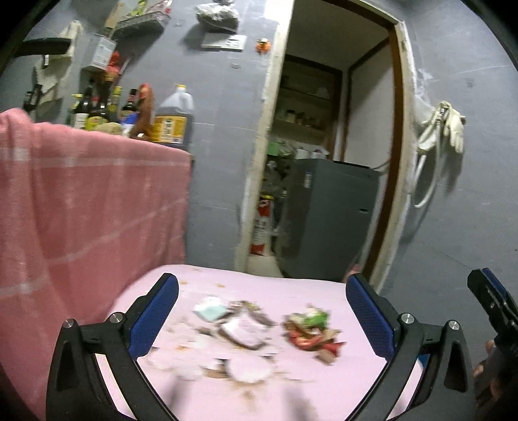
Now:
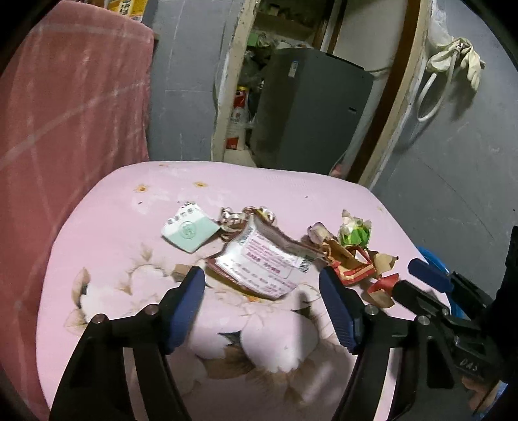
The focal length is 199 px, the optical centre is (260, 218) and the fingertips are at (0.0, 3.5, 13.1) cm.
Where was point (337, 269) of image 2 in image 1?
[296, 338]
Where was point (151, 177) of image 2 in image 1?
[188, 277]
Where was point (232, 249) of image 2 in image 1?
[230, 321]
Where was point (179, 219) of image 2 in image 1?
[204, 303]
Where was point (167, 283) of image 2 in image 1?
[194, 332]
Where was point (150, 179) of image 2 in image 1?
[188, 278]
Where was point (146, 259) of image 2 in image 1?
[184, 320]
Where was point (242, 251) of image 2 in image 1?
[235, 322]
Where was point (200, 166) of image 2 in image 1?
[221, 273]
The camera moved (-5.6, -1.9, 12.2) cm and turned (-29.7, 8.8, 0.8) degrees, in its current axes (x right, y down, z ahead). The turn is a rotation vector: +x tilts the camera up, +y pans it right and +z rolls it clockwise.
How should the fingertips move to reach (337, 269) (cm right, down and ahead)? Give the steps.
In image 1: (296, 338)
Lens distortion: significant, but it mostly cancels in the depth
With the camera's turn undone = (296, 338) rotated by (29.7, -8.8, -0.8) degrees = (262, 222)
Shift in x = 262 − 337 = -75 px
Pixels from centre = 262 − 260 = 2 px
Depth = (focal length × move right − pixels from centre × move ahead) / shift = (199 × (-5.6) − 2 × 12.2) / (-75) = (-1114.4 − 24.4) / (-75) = -1138.8 / (-75) = 15.2 cm
Right of the camera ≈ 6.4 cm
Down from the camera ≈ 4.2 cm
From the fingertips = (right, down, depth) − fingertips = (6.4, 4.2, 15.2) − (0.0, 3.5, 13.1) = (6.4, 0.7, 2.1) cm
Between the fingers? no
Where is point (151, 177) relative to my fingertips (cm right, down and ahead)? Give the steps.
In image 1: (188, 277)
Lens distortion: too large to triangulate
Estimated depth ≈ 20.6 cm
Right of the camera ≈ -12.9 cm
Down from the camera ≈ -4.8 cm
From the fingertips = (right, down, depth) − fingertips = (-12.9, -4.8, 20.6) − (0.0, 3.5, 13.1) = (-12.9, -8.3, 7.5) cm
Between the fingers? no
